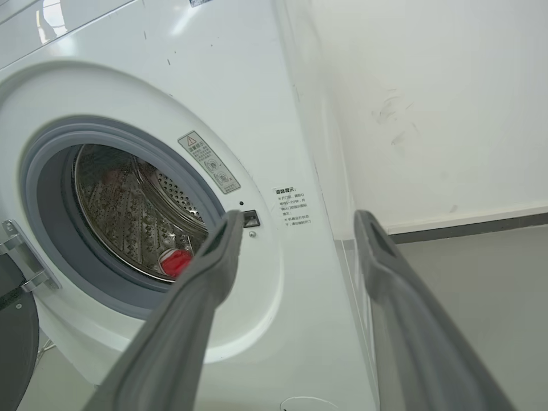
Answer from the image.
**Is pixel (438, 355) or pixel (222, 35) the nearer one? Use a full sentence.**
Of pixel (438, 355) and pixel (222, 35), the lower depth value goes to pixel (438, 355).

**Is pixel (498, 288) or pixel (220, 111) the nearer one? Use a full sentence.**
Of pixel (498, 288) and pixel (220, 111), the lower depth value goes to pixel (220, 111).

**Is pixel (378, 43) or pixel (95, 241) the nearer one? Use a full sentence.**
Of pixel (378, 43) and pixel (95, 241), the lower depth value goes to pixel (95, 241).

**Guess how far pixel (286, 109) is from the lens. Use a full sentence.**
The range from the camera to pixel (286, 109) is 0.264 metres.

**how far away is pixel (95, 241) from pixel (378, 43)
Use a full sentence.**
From pixel (378, 43) to pixel (95, 241) it is 0.811 metres.

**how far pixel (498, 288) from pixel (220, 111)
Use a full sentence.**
The actual distance between pixel (498, 288) and pixel (220, 111) is close to 0.810 metres.

